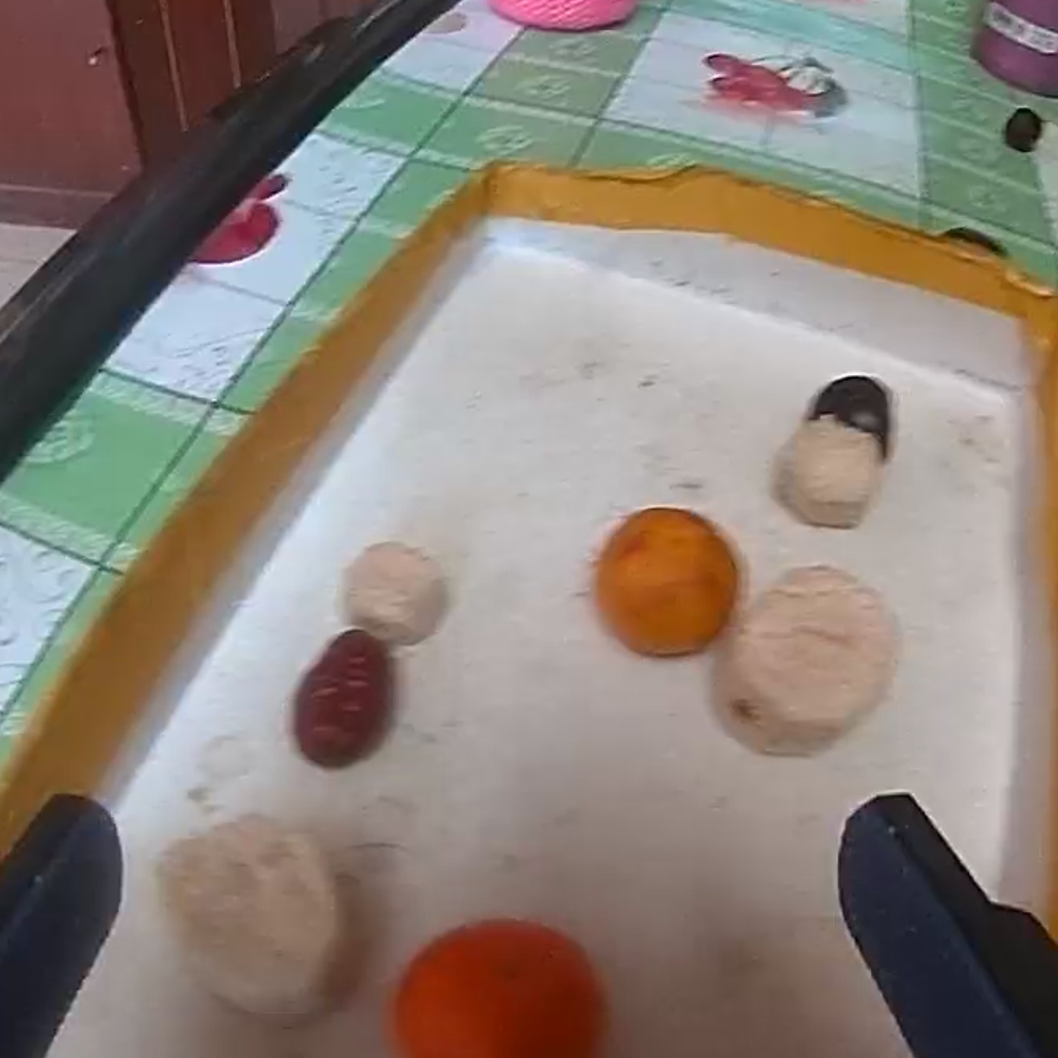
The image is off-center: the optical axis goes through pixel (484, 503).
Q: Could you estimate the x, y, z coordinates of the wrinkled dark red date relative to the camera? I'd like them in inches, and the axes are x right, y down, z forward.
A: (-1.0, 1.3, 7.5)
